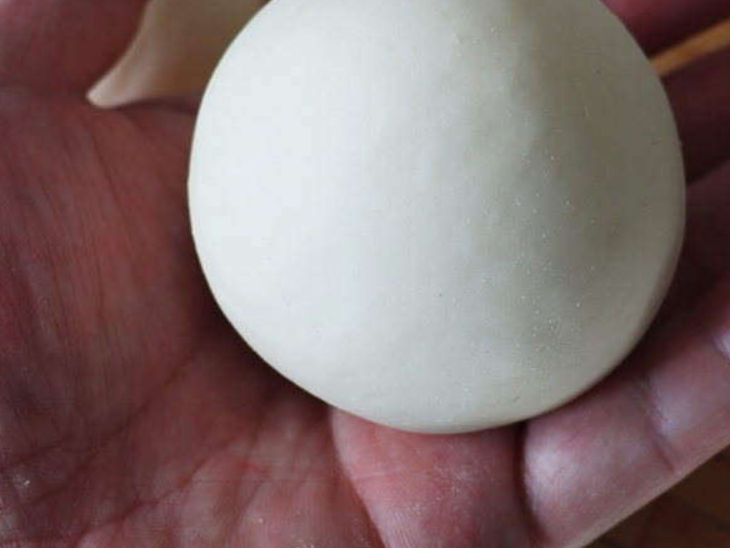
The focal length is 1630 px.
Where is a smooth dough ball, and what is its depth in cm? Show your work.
Position in the image: (436, 185)
Edges: (248, 29), (631, 345)
Size in pixels = sqrt((631 - 248)**2 + (345 - 29)**2) = 497 px
True size ~ 6.3 cm
Distance from the camera = focal length * true size / size in pixels = 1630 * 6.3 / 497 = 20.7 cm
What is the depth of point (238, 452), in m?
0.228
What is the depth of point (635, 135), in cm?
20.9
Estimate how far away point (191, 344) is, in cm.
23.5
